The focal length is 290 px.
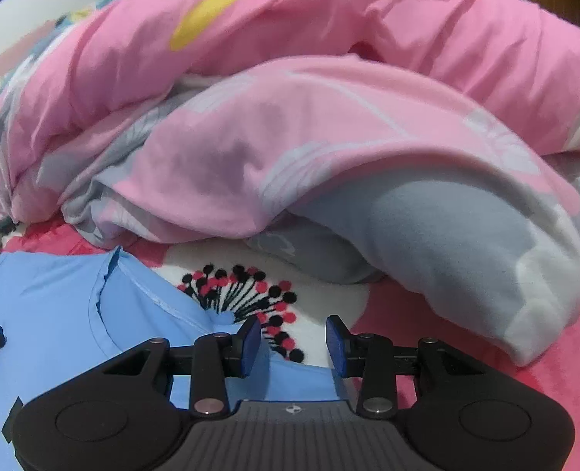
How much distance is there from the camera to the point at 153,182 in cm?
20.4

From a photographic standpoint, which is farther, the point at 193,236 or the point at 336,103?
the point at 193,236

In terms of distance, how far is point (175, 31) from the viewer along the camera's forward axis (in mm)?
171

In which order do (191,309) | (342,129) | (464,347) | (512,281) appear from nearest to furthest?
1. (512,281)
2. (342,129)
3. (464,347)
4. (191,309)

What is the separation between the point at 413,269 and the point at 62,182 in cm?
38.3

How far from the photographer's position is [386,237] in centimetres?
11.7

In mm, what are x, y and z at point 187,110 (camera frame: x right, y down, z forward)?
(-72, -90, 183)

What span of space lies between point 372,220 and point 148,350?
0.323 ft

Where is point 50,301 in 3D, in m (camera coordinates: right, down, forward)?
(-0.254, 0.064, 0.221)

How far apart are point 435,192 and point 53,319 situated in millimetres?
320

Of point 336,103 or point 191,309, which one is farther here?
point 191,309

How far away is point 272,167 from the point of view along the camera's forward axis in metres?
0.14

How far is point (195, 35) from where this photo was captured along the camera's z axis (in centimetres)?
17.3

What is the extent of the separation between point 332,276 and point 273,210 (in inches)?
3.33

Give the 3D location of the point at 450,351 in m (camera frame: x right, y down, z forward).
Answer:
(0.052, 0.037, 0.077)

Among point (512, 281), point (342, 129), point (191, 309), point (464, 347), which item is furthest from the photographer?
point (191, 309)

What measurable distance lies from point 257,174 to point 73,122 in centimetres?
24.1

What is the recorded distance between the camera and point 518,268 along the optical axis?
0.08 meters

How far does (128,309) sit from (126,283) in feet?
0.10

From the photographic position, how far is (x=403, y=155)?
97 mm

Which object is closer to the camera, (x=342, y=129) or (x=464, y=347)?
(x=342, y=129)

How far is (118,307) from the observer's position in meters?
0.22

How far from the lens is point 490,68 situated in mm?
143
